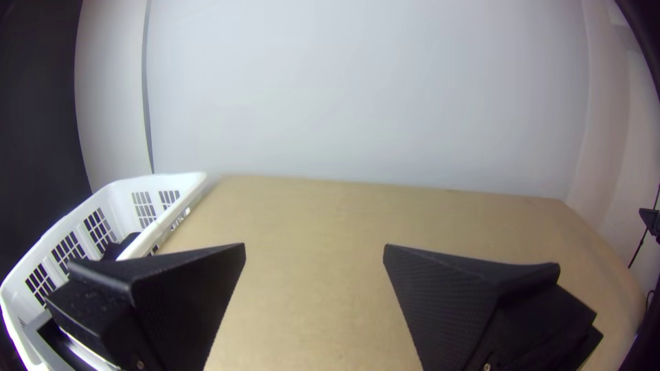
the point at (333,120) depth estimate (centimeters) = 63.0
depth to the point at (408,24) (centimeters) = 48.9
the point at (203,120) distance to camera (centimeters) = 65.7
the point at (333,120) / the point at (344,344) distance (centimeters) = 55.1
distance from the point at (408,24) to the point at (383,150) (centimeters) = 37.7
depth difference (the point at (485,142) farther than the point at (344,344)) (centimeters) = 39.9
